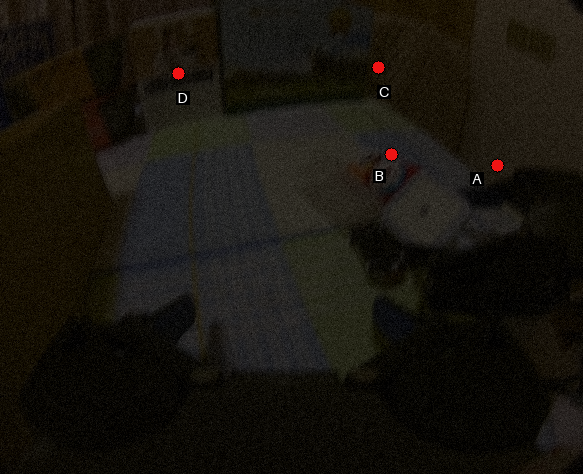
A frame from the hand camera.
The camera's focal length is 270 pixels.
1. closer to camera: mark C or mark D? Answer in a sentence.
Between mark C and mark D, the one that comes first in depth is mark D.
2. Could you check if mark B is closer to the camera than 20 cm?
no
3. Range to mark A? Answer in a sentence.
The camera's distance to mark A comes out to 64.8 cm.
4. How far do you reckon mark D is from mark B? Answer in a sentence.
The actual distance between mark D and mark B is close to 32.9 cm.
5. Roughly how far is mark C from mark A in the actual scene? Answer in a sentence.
In the real scene, mark C and mark A are separated by 50.2 cm, point to point.
